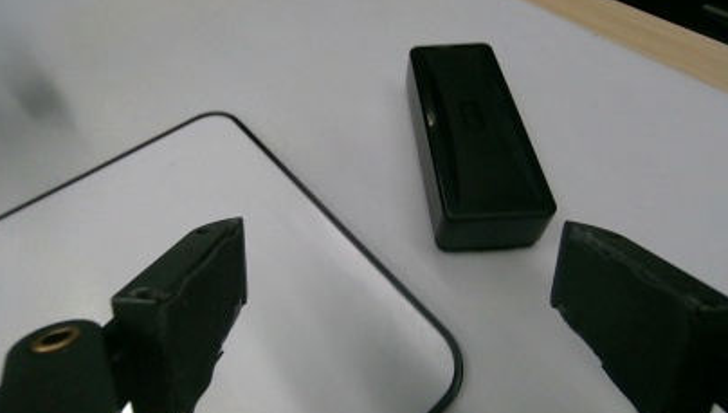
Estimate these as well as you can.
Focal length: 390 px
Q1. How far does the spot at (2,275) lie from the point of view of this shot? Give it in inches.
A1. Roughly 7.1 inches.

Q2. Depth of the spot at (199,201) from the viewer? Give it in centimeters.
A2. Roughly 20.1 centimeters.

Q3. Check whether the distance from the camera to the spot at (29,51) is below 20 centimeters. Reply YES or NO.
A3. NO.

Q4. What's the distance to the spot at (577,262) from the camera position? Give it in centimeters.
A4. Roughly 8.8 centimeters.

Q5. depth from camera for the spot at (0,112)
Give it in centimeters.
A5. Roughly 25.1 centimeters.

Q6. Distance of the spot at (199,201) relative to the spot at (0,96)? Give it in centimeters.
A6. Roughly 18.5 centimeters.

